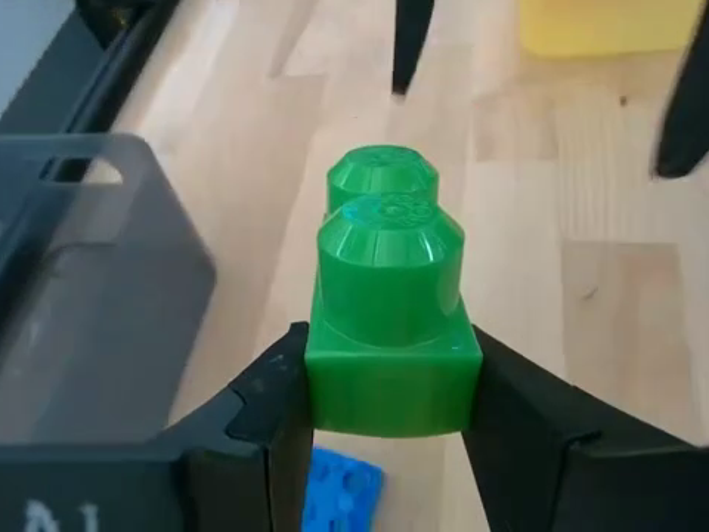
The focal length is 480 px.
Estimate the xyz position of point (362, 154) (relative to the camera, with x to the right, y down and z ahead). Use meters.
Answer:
(0.002, -0.025, 0.110)

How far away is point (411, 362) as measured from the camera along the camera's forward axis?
84 millimetres

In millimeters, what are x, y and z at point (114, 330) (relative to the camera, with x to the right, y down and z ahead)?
(-89, 24, 174)

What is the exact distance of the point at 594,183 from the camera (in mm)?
241

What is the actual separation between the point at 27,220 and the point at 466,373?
0.920 feet

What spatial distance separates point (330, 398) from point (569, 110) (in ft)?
0.801

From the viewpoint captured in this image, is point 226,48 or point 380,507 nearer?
point 380,507

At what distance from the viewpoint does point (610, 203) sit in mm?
233

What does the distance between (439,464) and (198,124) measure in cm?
26.0

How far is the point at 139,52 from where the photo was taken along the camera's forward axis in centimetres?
36.8

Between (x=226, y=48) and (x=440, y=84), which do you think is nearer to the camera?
(x=440, y=84)

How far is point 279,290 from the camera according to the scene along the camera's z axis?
24.3 centimetres

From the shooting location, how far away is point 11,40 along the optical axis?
7.191 ft

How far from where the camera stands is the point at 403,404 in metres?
0.087

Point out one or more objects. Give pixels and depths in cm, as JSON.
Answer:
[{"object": "green two-stud block", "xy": [389, 302], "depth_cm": 8.3}]

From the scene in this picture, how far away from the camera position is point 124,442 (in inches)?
7.39

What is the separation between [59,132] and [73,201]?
10.5 cm

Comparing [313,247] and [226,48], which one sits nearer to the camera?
[313,247]
